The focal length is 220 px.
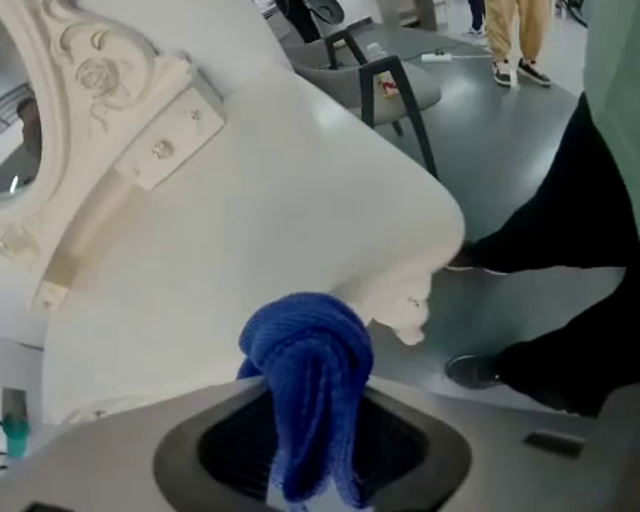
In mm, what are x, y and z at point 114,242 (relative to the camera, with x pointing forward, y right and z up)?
(299, -356, 27)

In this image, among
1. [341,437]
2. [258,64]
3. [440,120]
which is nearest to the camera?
[341,437]

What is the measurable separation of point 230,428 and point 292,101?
30.3 cm

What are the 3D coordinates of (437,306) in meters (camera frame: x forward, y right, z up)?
(0.807, 0.459, -0.192)

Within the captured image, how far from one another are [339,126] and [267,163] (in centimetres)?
7.3

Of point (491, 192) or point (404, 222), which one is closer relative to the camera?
point (404, 222)

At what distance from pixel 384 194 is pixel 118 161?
1.181 feet

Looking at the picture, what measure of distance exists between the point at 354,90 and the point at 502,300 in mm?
898

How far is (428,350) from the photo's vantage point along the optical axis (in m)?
0.770

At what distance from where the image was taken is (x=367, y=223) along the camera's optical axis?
0.133 m

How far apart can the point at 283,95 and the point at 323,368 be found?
31.2 centimetres

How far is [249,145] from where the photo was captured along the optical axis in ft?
0.741

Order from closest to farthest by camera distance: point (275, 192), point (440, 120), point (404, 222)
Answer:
1. point (404, 222)
2. point (275, 192)
3. point (440, 120)

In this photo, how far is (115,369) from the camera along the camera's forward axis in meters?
0.182

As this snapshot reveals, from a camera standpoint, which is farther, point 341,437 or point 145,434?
point 341,437

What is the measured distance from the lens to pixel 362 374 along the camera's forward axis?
0.088 meters

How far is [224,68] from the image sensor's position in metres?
0.326

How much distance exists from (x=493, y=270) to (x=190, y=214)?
960mm

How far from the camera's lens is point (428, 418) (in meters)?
0.064

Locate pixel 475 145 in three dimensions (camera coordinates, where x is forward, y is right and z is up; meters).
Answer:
(1.006, 0.832, 0.594)

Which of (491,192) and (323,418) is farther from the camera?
(491,192)

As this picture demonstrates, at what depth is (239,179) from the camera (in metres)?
0.204

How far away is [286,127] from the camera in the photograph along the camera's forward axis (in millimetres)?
212
